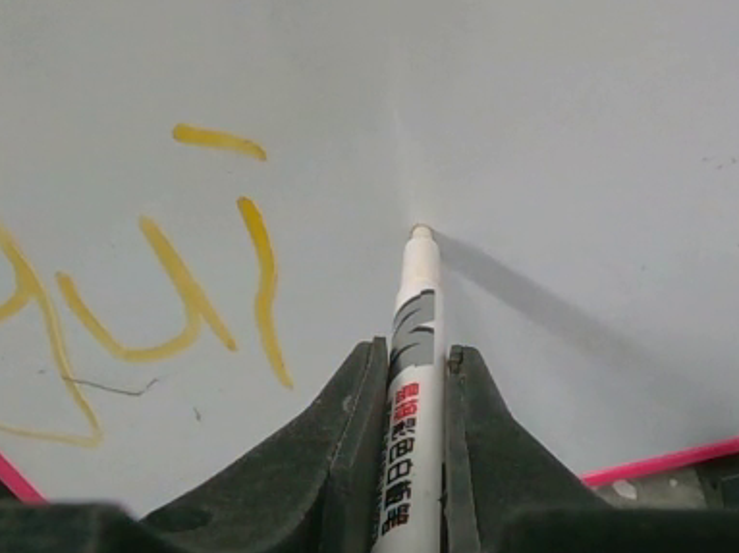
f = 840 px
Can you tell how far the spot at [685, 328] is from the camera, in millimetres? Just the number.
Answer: 208
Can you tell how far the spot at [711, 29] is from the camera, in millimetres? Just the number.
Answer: 158
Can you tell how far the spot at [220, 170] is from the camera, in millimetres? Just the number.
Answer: 179
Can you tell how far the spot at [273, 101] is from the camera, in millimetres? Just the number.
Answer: 169
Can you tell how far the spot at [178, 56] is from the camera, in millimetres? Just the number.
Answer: 163
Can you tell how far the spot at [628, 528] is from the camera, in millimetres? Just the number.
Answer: 33
